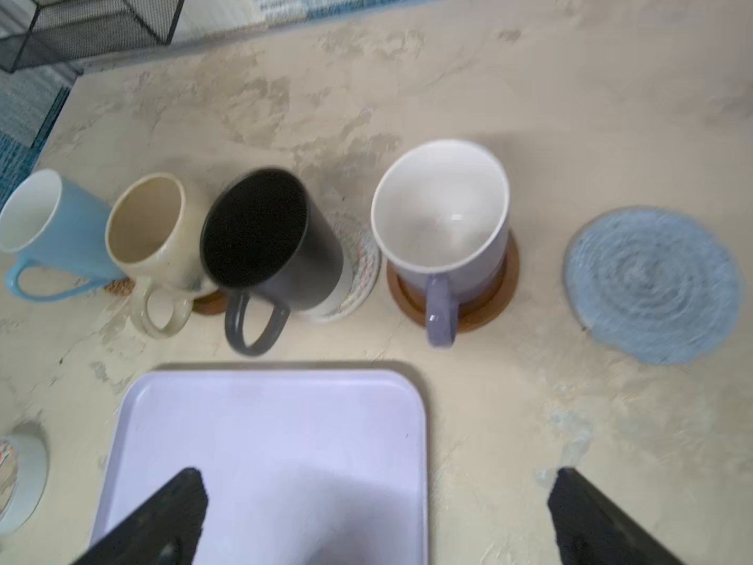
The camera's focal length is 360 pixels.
Query: Where does the bare blue-grey coaster near (654, 285) sit, left or right, with respect to the gripper?
Result: right
Query: Please estimate how far the bare blue-grey coaster near (654, 285) lies ahead of the gripper tips along its pointing axis. Round it.
Result: 0.17 metres
